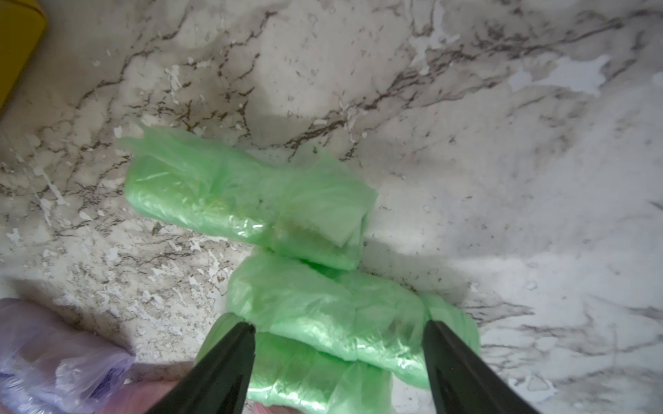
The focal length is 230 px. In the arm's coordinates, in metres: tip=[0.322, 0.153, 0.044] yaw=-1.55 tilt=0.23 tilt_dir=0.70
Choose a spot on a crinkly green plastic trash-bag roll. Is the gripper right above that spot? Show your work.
Crinkly green plastic trash-bag roll: pixel (300, 378)
Where the gripper would land: (335, 330)
Gap right in the picture ≈ -0.018 m
Gap up in the picture ≈ -0.033 m
Picture right, in the arm's axes = (cos(yaw), sin(yaw)) = (cos(-1.55), sin(-1.55)) = (0.021, -1.000)
Picture up, in the arm's axes = (-sin(yaw), cos(yaw)) = (1.000, 0.021)
Move = gap right * picture right + gap up * picture up = -0.018 * (0.021, -1.000) + (-0.033) * (1.000, 0.021) = (-0.033, 0.017) m
New position = tip + move = (0.322, 0.153) + (-0.033, 0.017) = (0.289, 0.170) m
Distance to move = sqrt((-0.033)^2 + 0.017^2) = 0.037 m
Lined up (within 0.02 m)? 0.037 >= 0.02, so no
